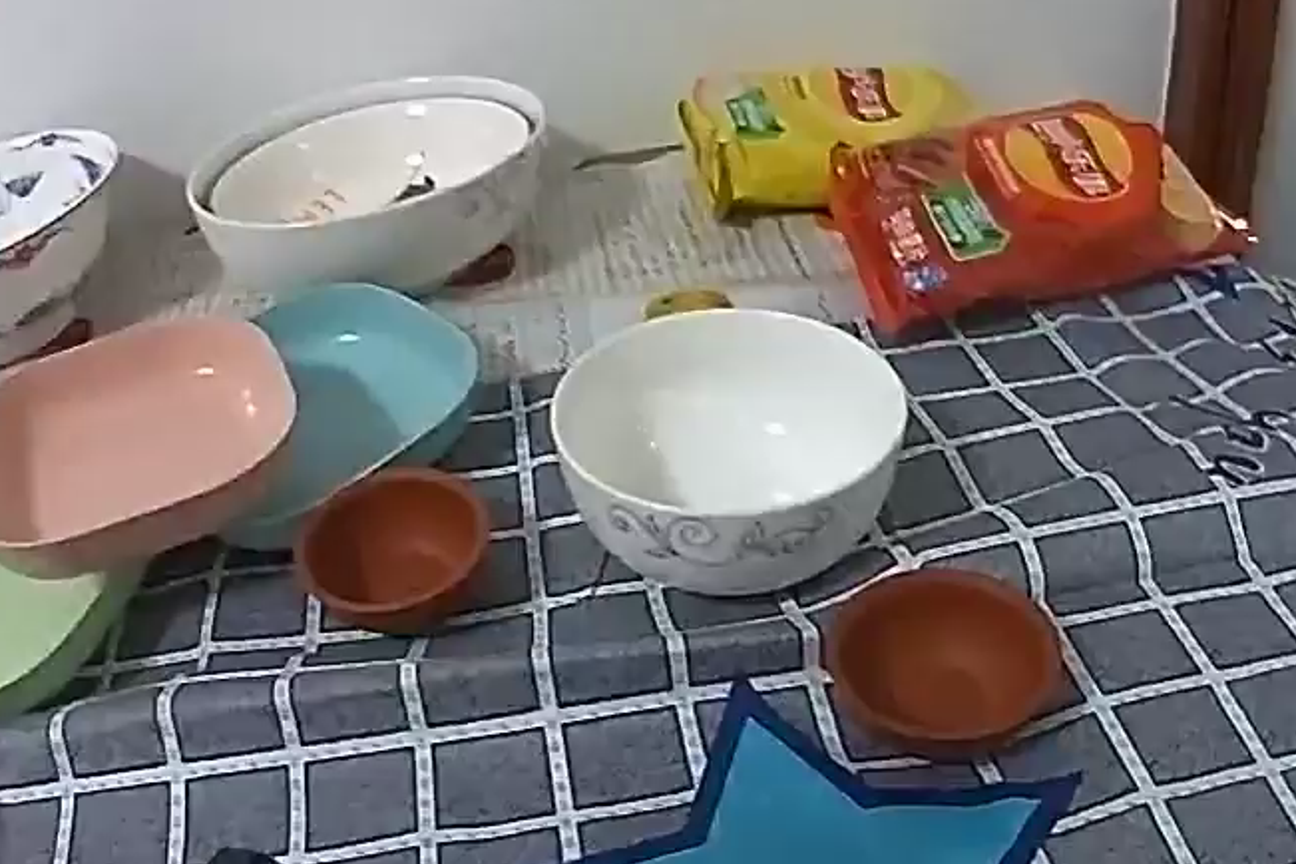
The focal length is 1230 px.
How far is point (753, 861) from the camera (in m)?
0.345
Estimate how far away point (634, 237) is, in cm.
64.3
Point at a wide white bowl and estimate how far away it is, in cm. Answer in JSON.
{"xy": [387, 152], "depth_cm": 66.6}
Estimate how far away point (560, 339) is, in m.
0.556
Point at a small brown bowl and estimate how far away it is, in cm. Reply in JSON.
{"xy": [940, 665], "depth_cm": 39.4}
